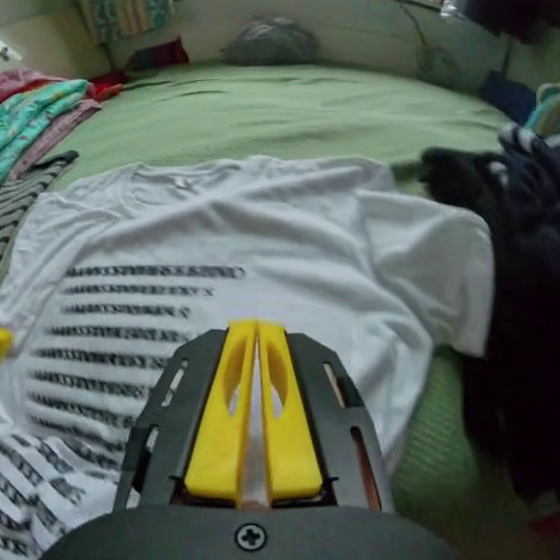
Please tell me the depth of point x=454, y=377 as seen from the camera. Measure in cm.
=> It's 19.6 cm away.
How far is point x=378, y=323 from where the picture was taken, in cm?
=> 21.6 cm, roughly.
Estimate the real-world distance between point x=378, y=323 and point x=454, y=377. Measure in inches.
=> Roughly 3.3 in.
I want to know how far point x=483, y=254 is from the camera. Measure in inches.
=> It's about 7.0 in away.
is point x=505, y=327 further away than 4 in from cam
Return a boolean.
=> true
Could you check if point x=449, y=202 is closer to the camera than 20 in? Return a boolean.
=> true
